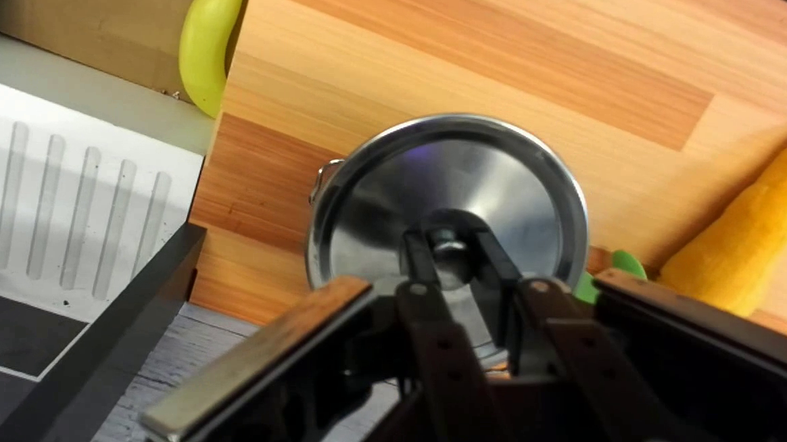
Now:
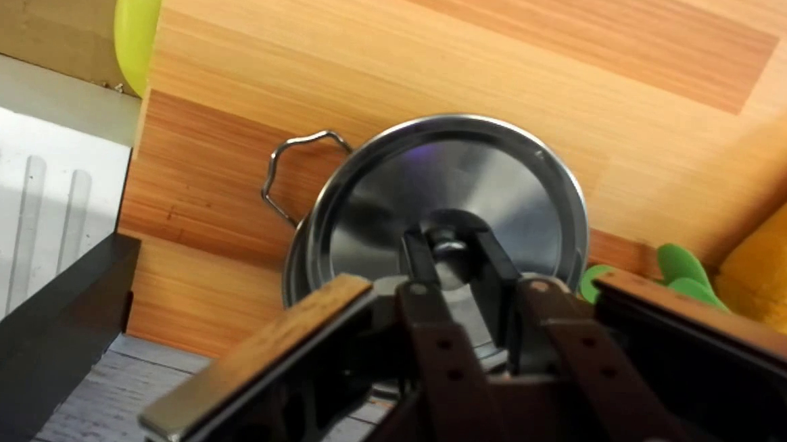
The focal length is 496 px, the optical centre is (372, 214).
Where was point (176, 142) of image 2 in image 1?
[240, 154]
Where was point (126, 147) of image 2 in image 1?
[200, 156]
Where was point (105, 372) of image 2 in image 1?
[177, 330]
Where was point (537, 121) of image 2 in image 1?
hidden
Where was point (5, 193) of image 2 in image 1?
[102, 187]
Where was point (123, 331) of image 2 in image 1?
[187, 300]
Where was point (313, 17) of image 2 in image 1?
[353, 63]
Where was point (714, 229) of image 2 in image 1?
[659, 239]
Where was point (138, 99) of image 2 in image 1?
[192, 105]
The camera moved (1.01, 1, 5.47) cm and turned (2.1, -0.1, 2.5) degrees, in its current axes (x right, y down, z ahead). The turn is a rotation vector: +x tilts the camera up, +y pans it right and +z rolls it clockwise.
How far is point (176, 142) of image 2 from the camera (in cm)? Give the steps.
Match in image 1: (240, 154)
Lens distortion: small
With the camera's turn undone = (240, 154) rotated by (-2.1, 0.1, -2.5) degrees = (239, 178)
Disparity in x = 239 − 176 = 63 px
Pixels from centre = 239 − 372 = -133 px
Depth = (focal length × move right − pixels from centre × move ahead) ÷ disparity = (496 × 1.01 − (-133) × 5.47) ÷ 63 = (500.96 − (-727.51)) ÷ 63 = 1228.47 ÷ 63 = 19.5 cm
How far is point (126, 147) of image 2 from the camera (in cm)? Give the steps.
Match in image 1: (200, 156)
Lens distortion: small
With the camera's turn undone = (200, 156) rotated by (-2.1, 0.1, -2.5) degrees = (200, 182)
Disparity in x = 200 − 126 = 74 px
Pixels from centre = 200 − 372 = -172 px
Depth = (focal length × move right − pixels from centre × move ahead) ÷ disparity = (496 × 1.01 − (-172) × 5.47) ÷ 74 = (500.96 − (-940.84)) ÷ 74 = 1441.8 ÷ 74 = 19.5 cm
